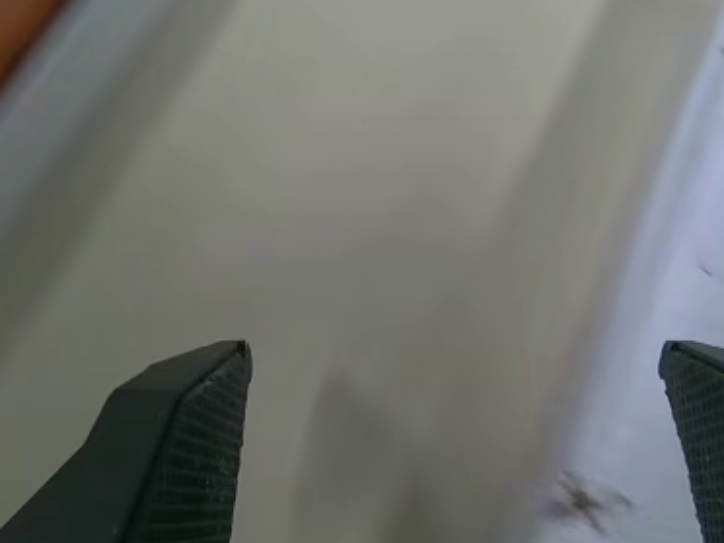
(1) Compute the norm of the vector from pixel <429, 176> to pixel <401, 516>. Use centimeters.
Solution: 6.7 centimetres
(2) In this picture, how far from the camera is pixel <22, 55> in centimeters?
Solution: 13.5 centimetres
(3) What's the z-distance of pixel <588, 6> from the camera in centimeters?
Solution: 17.9 centimetres
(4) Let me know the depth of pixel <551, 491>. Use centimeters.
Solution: 13.1 centimetres
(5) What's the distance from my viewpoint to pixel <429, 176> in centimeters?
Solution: 15.6 centimetres
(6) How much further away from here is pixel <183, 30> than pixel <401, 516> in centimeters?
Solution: 3.2 centimetres
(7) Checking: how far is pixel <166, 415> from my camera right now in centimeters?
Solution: 7.2 centimetres
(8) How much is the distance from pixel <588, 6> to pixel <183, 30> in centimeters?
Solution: 9.2 centimetres
